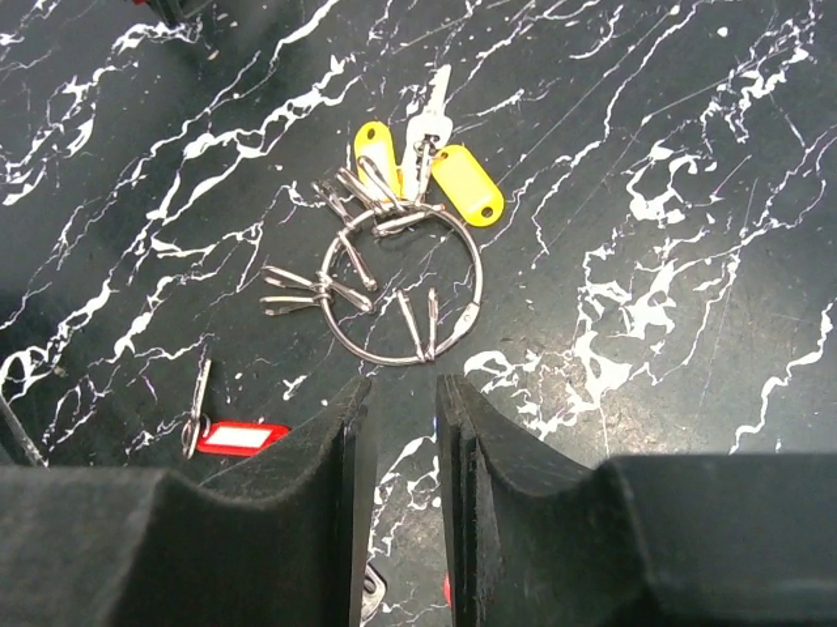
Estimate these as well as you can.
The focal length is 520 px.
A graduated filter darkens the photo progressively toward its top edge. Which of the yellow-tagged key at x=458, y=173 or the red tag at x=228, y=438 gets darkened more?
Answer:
The yellow-tagged key.
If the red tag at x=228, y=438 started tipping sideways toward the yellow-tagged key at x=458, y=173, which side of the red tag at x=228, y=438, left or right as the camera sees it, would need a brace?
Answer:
Right.
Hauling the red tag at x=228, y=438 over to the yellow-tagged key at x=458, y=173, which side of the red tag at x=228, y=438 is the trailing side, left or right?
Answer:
Left.
